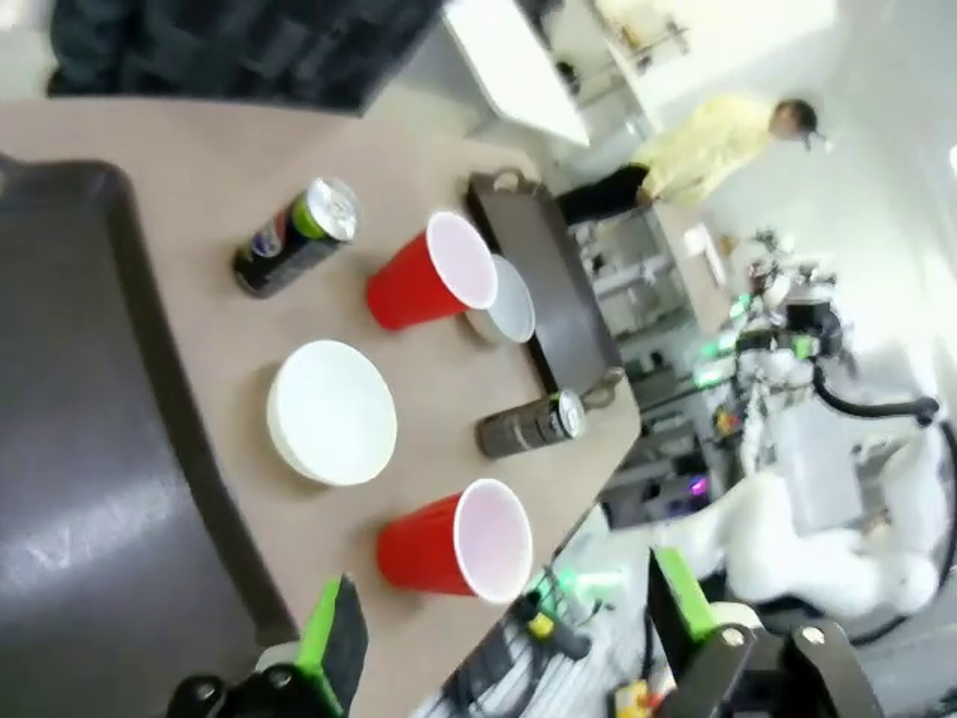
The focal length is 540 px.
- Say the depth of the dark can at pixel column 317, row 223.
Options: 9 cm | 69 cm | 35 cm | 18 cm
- 35 cm
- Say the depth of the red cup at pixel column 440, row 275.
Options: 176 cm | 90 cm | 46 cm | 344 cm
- 46 cm
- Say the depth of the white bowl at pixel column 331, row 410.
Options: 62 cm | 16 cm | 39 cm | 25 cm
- 39 cm
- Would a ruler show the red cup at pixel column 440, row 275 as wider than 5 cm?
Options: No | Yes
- Yes
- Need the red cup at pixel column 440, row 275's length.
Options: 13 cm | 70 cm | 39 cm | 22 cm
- 13 cm
